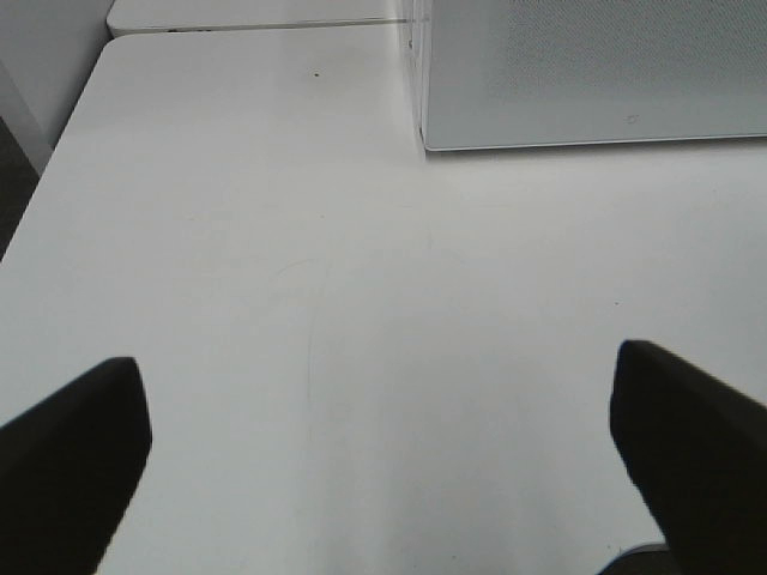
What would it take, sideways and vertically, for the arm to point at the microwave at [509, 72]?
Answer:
10.7 cm to the right and 4.5 cm up
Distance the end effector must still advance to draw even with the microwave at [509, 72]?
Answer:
38.8 cm
